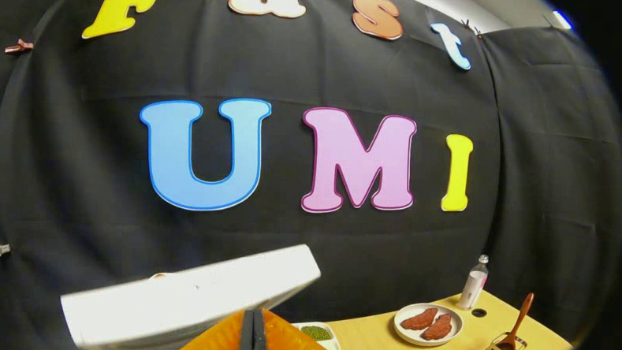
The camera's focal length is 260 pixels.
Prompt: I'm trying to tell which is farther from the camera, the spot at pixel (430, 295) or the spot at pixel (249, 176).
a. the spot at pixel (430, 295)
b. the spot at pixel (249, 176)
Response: a

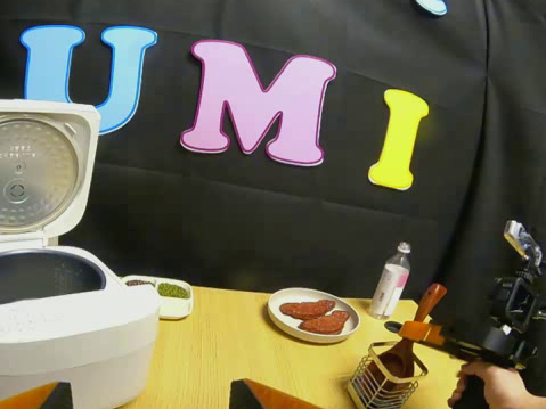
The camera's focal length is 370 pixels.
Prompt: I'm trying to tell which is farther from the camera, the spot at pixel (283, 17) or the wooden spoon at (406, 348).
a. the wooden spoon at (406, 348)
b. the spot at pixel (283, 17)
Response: b

